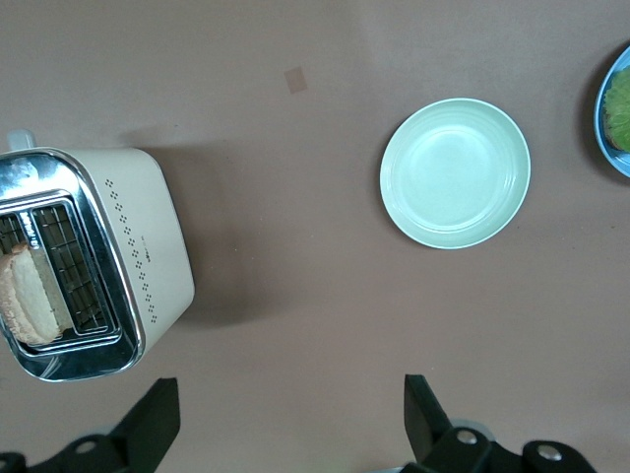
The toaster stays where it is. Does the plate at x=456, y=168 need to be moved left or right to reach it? Left
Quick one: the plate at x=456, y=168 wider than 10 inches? No
